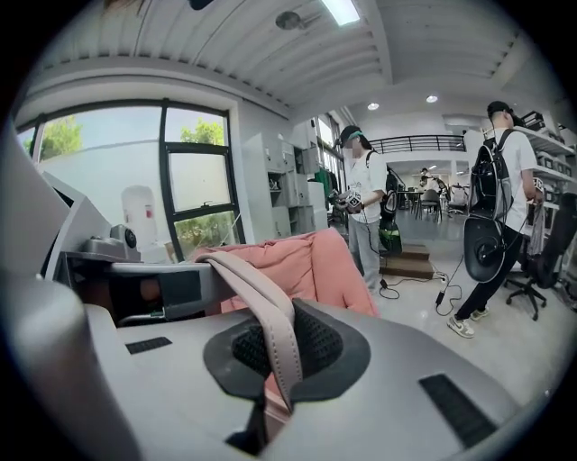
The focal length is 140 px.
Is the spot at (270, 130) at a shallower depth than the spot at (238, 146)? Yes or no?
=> No
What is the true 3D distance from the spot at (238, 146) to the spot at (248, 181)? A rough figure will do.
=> About 0.6 m
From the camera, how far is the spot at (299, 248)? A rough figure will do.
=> About 0.6 m
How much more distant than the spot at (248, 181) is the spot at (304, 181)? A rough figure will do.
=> About 0.4 m
